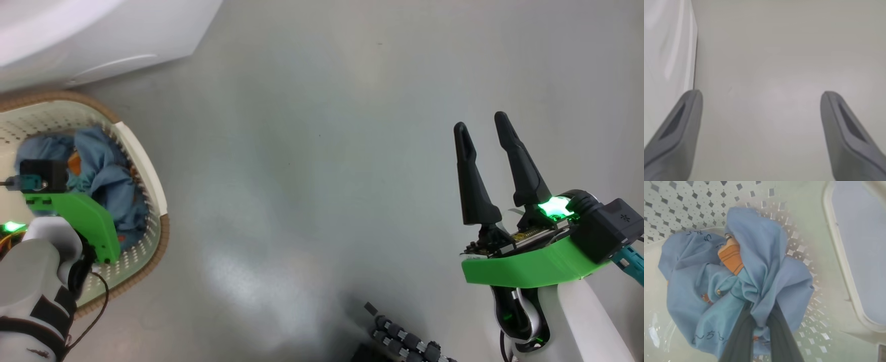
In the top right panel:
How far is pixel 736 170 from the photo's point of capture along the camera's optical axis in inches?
20.59

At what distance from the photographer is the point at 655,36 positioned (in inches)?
15.96

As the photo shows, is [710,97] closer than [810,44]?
Yes

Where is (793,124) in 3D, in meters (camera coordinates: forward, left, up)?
(0.585, -0.054, -0.065)

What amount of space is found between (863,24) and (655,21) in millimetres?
568

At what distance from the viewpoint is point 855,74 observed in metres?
0.672

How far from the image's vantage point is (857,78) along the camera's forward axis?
664mm

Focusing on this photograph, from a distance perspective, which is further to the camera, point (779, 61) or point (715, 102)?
point (779, 61)

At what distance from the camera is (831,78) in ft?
2.186

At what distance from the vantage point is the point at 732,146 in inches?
21.82

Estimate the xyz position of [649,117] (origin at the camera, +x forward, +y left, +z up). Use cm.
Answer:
(36.3, 14.1, -3.3)

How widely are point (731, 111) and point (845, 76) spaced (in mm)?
264

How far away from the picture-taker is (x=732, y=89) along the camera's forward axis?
2.138 feet

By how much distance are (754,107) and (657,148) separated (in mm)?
538

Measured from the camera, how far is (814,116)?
0.597m

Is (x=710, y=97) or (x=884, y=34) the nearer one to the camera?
(x=710, y=97)

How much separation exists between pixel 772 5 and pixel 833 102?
2.670 ft

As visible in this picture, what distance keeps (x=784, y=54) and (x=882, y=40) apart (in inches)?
9.70

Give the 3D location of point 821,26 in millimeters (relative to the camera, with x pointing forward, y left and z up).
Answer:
(798, -148, 171)

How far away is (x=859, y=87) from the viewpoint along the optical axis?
2.118 feet
